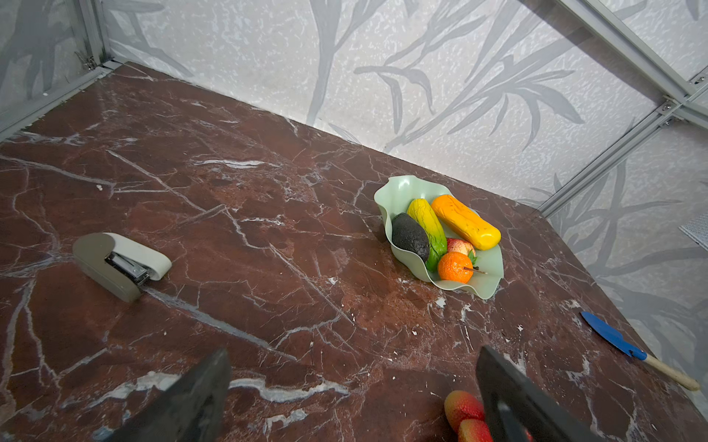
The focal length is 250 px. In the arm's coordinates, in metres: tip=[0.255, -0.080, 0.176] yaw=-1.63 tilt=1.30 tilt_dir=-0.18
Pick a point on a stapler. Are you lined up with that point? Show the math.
Stapler: pixel (118, 264)
Going straight down, the gripper lands at: (265, 437)
Gap right in the image ≈ -0.156 m
Gap up in the image ≈ 0.103 m
Image right, in the arm's axes = (cos(yaw), sin(yaw)) = (cos(-1.63), sin(-1.63)) = (-0.059, -0.998)
Image up, in the arm's axes = (-sin(yaw), cos(yaw)) = (0.998, -0.059)
Move = gap right * image right + gap up * image up = -0.156 * (-0.059, -0.998) + 0.103 * (0.998, -0.059) = (0.112, 0.150) m
Target = tip + move = (0.255, -0.080) + (0.112, 0.150) = (0.367, 0.070) m
Distance to move = sqrt(0.112^2 + 0.150^2) = 0.187 m
Lined up (within 0.02 m)? 0.187 >= 0.02, so no
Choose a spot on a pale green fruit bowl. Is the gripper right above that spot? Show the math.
Pale green fruit bowl: pixel (399, 186)
Going straight down, the gripper lands at: (265, 437)
Gap right in the image ≈ 0.145 m
Gap up in the image ≈ 0.322 m
Image right, in the arm's axes = (cos(yaw), sin(yaw)) = (cos(-1.63), sin(-1.63)) = (-0.059, -0.998)
Image up, in the arm's axes = (-sin(yaw), cos(yaw)) = (0.998, -0.059)
Move = gap right * image right + gap up * image up = 0.145 * (-0.059, -0.998) + 0.322 * (0.998, -0.059) = (0.313, -0.164) m
Target = tip + move = (0.255, -0.080) + (0.313, -0.164) = (0.568, -0.244) m
Distance to move = sqrt(0.313^2 + (-0.164)^2) = 0.353 m
Lined up (within 0.02 m)? 0.353 >= 0.02, so no
